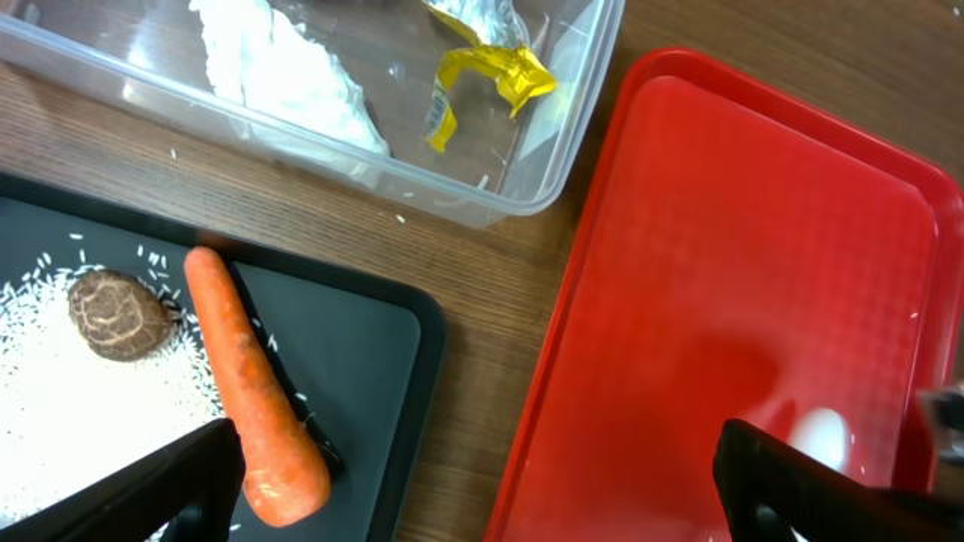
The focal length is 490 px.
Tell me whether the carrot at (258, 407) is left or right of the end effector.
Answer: left
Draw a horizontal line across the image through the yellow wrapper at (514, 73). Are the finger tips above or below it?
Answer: Below
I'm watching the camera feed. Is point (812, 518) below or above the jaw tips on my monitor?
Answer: Below
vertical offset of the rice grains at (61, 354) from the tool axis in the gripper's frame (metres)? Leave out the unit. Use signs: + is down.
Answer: 0.075
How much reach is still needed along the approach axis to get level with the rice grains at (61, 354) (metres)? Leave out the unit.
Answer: 0.133
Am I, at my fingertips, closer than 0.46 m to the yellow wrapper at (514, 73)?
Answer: Yep
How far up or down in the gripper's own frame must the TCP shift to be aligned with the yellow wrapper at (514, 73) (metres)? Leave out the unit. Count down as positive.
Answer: -0.052
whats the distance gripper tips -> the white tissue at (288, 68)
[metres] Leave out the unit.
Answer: 0.221
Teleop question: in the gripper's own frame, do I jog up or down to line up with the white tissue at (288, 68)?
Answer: up
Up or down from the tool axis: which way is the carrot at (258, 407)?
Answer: down
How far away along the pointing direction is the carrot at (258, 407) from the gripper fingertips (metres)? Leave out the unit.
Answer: 0.116
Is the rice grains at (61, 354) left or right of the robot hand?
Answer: left
